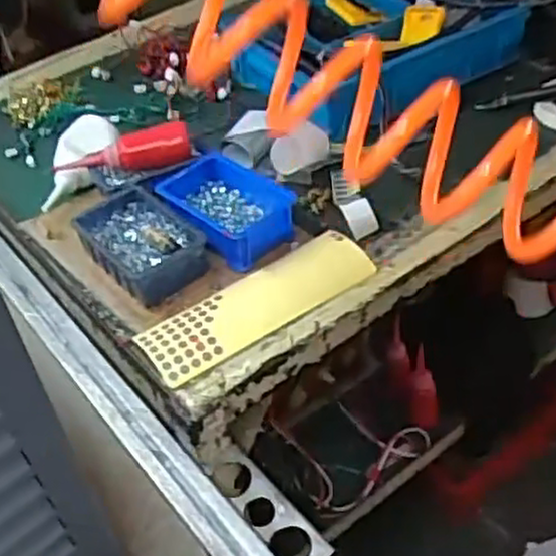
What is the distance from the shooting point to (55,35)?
1.906 m

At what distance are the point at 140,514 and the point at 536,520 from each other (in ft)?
3.325

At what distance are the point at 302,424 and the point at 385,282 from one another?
1.482ft

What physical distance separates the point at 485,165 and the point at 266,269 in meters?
0.494

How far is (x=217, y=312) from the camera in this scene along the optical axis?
0.761 meters

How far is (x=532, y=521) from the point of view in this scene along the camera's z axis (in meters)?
1.398

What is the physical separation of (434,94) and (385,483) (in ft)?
2.768

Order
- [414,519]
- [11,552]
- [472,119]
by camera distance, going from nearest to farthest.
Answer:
[11,552]
[472,119]
[414,519]

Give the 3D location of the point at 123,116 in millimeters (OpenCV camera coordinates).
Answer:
(-218, -226, 1052)

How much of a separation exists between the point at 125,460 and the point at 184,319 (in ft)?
0.502

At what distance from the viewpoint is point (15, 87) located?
1172 millimetres

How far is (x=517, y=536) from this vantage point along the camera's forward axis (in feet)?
4.590

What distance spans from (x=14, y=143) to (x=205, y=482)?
626 millimetres

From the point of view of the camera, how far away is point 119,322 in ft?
2.537

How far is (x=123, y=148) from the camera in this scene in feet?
2.954

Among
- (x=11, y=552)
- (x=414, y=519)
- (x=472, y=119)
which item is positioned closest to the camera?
(x=11, y=552)

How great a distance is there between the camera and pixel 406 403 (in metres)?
1.190

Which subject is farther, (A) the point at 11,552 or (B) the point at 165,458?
(B) the point at 165,458

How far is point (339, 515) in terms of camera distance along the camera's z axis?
41.70 inches

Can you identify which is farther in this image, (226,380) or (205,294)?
(205,294)

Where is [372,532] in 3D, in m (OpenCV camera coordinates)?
(0.170, 0.460, 1.333)

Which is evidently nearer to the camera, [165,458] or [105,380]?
[165,458]

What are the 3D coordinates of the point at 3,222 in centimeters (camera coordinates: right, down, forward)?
(-35.2, -7.1, 94.9)
